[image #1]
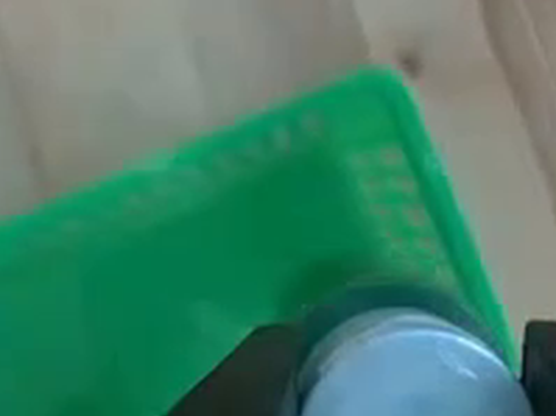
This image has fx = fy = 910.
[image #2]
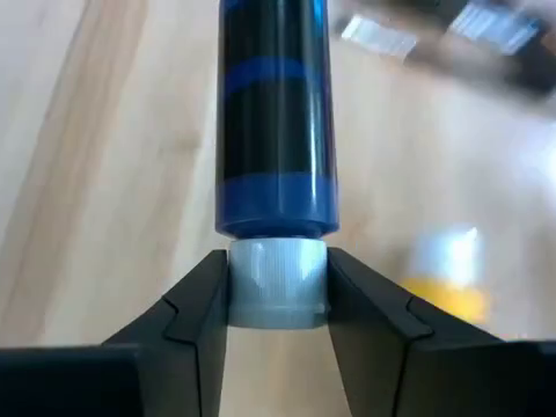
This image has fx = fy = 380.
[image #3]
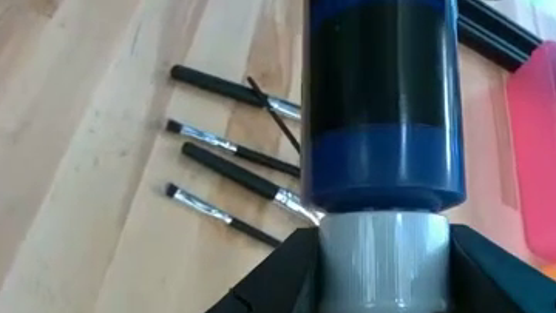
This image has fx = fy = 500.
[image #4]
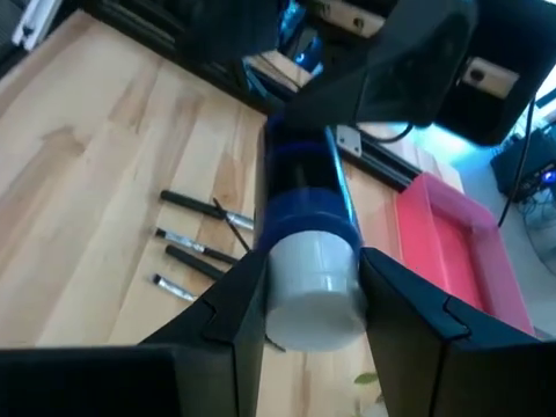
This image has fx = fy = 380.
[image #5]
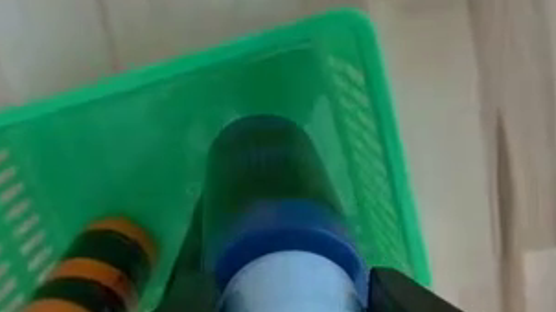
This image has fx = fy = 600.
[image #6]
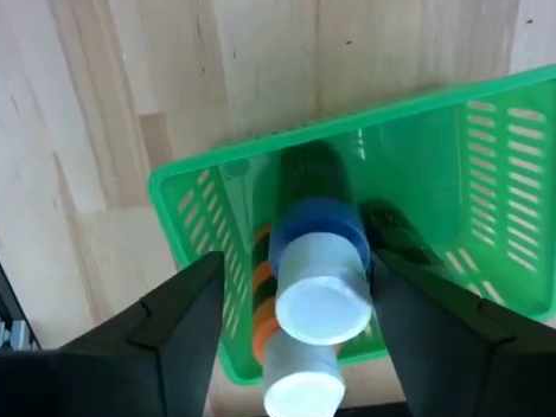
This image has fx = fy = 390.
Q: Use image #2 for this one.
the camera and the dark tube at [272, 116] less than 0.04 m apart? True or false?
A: false
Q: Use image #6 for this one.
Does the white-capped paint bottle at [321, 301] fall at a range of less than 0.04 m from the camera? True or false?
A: false
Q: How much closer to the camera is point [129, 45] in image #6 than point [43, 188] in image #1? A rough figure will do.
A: 0.07 m
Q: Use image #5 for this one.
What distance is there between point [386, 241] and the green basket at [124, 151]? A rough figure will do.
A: roughly 0.10 m
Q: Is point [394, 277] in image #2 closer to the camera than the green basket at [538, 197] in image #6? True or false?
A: false
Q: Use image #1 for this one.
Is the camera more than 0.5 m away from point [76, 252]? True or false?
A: false
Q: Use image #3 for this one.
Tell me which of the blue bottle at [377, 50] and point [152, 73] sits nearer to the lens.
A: the blue bottle at [377, 50]
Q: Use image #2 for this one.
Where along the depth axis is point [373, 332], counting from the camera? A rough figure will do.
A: roughly 0.07 m
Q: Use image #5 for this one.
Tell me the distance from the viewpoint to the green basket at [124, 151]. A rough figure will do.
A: roughly 0.23 m
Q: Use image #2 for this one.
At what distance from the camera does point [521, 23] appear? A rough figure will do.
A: roughly 0.25 m
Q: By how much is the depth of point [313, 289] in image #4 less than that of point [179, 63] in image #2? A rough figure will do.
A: 0.11 m
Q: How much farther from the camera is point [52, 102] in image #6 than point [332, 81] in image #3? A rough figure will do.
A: 0.08 m
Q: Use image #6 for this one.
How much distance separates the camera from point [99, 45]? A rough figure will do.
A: roughly 0.17 m
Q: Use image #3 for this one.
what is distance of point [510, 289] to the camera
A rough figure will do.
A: roughly 0.07 m
